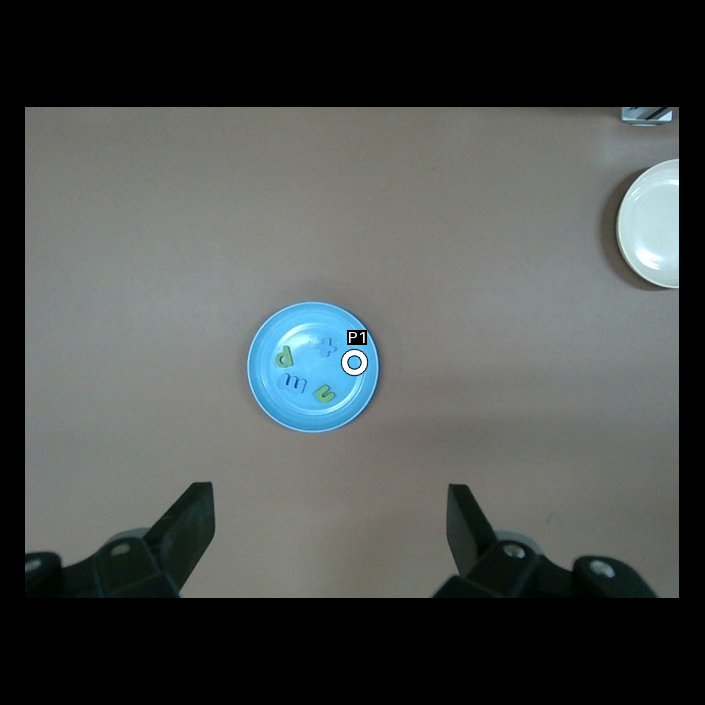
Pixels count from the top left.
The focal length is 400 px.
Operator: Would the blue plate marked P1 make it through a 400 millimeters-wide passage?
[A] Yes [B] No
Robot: [A]
